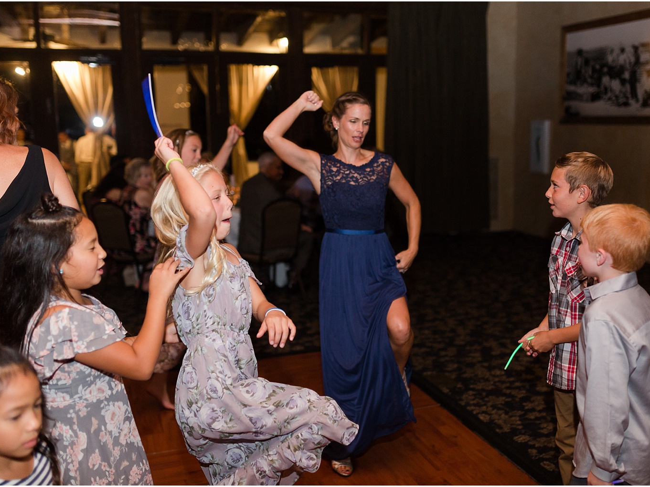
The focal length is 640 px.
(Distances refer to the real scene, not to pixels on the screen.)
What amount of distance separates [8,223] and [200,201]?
32.7 inches

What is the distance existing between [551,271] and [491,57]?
752cm

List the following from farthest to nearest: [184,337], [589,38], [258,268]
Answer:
[589,38] > [258,268] > [184,337]

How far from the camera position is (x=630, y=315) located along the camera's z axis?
164cm

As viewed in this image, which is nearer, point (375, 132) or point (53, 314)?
point (53, 314)

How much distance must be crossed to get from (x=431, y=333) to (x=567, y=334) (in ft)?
9.05

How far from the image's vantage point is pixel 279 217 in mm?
5603

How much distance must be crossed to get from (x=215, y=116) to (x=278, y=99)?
856 millimetres

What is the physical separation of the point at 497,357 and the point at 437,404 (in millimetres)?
862

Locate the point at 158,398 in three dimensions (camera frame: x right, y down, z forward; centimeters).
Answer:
(-94, 88, 366)

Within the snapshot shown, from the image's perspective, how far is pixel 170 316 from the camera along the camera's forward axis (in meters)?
2.18

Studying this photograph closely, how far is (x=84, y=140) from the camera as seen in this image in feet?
26.1

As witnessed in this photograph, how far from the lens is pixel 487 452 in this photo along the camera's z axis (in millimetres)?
2991

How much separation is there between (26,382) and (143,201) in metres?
4.43

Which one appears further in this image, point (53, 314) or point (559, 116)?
point (559, 116)

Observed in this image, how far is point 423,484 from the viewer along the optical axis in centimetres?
274

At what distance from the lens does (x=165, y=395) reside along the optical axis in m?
3.64

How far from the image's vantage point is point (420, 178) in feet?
29.1

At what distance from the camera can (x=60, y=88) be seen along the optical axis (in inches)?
306

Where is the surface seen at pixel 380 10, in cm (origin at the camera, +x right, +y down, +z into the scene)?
(76, -316, 867)

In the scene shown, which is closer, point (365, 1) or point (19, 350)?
point (19, 350)

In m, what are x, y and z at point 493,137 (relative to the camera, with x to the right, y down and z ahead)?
(2.47, -1.55, 9.37)

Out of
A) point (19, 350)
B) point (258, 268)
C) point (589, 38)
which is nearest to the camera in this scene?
point (19, 350)
